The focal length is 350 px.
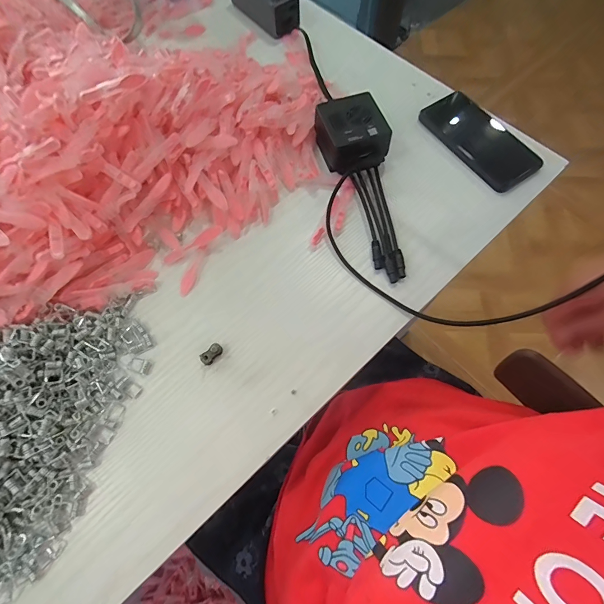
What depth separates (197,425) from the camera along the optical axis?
328mm

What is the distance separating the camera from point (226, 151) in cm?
42.1

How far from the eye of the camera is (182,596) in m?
0.758

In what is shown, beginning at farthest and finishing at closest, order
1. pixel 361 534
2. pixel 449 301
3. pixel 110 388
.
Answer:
pixel 449 301, pixel 110 388, pixel 361 534

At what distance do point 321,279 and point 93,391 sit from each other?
0.259 meters

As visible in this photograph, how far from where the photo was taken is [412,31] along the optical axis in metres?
1.739

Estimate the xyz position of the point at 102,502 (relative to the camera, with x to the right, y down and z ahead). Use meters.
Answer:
(-0.180, 0.181, 0.314)

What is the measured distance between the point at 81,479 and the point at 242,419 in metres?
0.153

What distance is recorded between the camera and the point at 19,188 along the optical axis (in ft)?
1.119

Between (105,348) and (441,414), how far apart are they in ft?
1.140

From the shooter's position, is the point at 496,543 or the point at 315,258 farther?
the point at 315,258

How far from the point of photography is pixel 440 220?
41.6cm

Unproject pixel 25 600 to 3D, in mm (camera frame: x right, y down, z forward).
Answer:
(-228, 246, 286)

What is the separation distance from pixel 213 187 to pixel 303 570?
38.7 cm

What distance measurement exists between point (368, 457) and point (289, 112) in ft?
1.347

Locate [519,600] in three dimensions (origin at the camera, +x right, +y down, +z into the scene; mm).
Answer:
(108, 148, 172)

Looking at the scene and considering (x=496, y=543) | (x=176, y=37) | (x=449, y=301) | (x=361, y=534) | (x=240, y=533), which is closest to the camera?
(x=496, y=543)

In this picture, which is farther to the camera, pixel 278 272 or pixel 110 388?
pixel 278 272

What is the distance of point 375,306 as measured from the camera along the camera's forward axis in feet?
1.247

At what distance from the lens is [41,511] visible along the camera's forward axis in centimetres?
30.0

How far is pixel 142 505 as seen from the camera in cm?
30.8

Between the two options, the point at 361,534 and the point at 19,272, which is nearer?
the point at 361,534

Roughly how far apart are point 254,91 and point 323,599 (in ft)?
1.778
